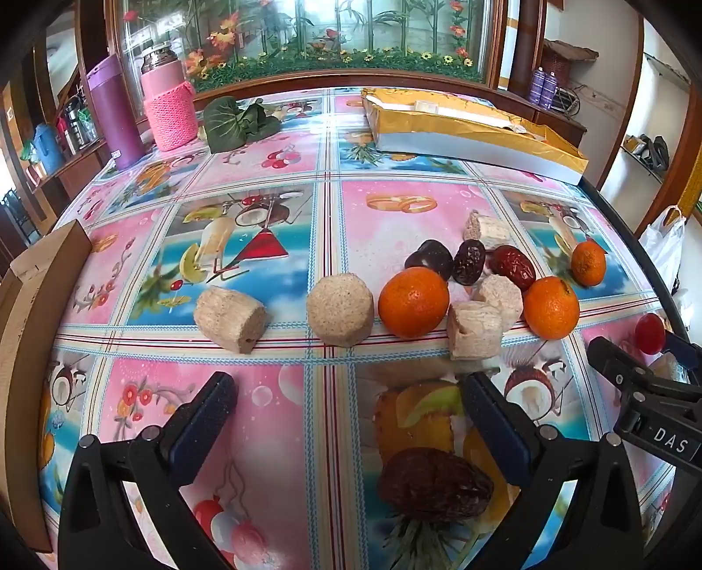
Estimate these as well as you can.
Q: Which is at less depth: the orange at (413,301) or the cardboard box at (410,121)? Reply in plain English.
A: Going with the orange.
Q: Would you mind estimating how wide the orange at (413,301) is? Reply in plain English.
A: Around 3.2 cm, I'd say.
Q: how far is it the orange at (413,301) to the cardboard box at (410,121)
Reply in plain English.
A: I get 19.6 cm.
